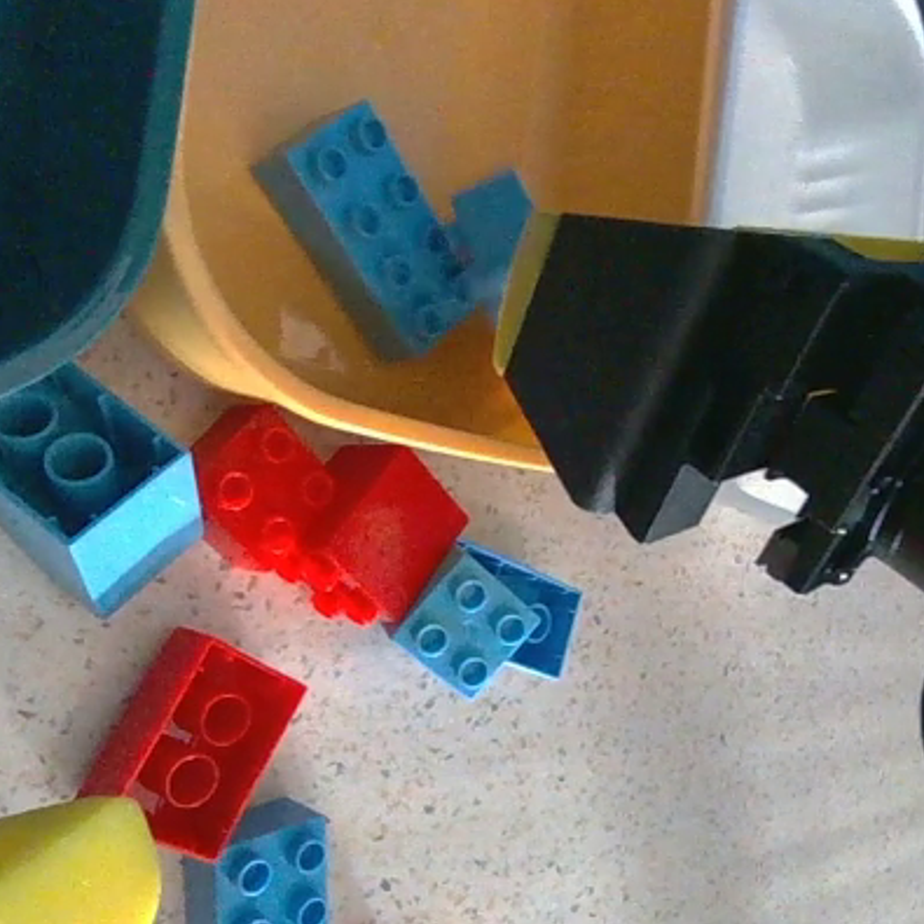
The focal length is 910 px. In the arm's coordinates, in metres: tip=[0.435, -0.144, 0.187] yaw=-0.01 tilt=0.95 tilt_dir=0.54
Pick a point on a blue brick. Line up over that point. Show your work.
Blue brick: pixel (256, 904)
Where the gripper would land: (20, 648)
Gap right in the picture: about 0.048 m
Gap up in the picture: about -0.071 m
Picture right, in the arm's axes = (cos(yaw), sin(yaw)) = (cos(-0.01), sin(-0.01)) = (1.000, -0.010)
Picture up, in the arm's axes = (-sin(yaw), cos(yaw)) = (0.010, 1.000)
Move = gap right * picture right + gap up * picture up = 0.048 * (1.000, -0.010) + (-0.071) * (0.010, 1.000) = (0.047, -0.071) m
New position = tip + move = (0.435, -0.144) + (0.047, -0.071) = (0.482, -0.215) m
Distance to move = sqrt(0.047^2 + (-0.071)^2) = 0.085 m
Lined up already (within 0.02 m)? 0.085 >= 0.02, so no
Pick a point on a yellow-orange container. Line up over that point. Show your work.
Yellow-orange container: pixel (569, 71)
Where the gripper would land: (20, 648)
Gap right in the picture: about 0.165 m
Gap up in the picture: about 0.182 m
Picture right, in the arm's axes = (cos(yaw), sin(yaw)) = (cos(-0.01), sin(-0.01)) = (1.000, -0.010)
Picture up, in the arm's axes = (-sin(yaw), cos(yaw)) = (0.010, 1.000)
Move = gap right * picture right + gap up * picture up = 0.165 * (1.000, -0.010) + 0.182 * (0.010, 1.000) = (0.167, 0.180) m
New position = tip + move = (0.435, -0.144) + (0.167, 0.180) = (0.602, 0.036) m
Distance to move = sqrt(0.167^2 + 0.180^2) = 0.246 m
Lined up already (within 0.02 m)? 0.246 >= 0.02, so no
